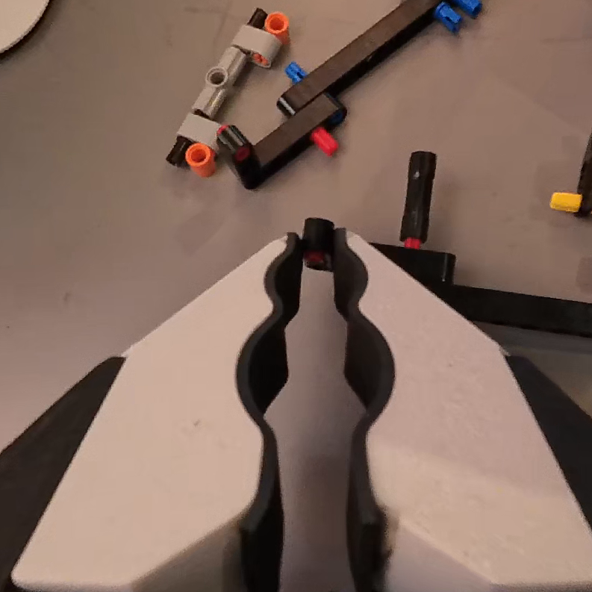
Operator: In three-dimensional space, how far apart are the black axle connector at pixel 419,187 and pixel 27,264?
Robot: I'd say 12.2 centimetres.
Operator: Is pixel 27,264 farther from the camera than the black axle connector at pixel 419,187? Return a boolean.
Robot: true
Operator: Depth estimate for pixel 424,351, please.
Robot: The depth is 9.5 centimetres.
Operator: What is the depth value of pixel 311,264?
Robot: Estimated at 15.2 centimetres.
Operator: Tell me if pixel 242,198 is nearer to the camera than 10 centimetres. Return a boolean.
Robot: false
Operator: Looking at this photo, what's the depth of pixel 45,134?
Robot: Pixel 45,134 sits about 20.2 centimetres away.
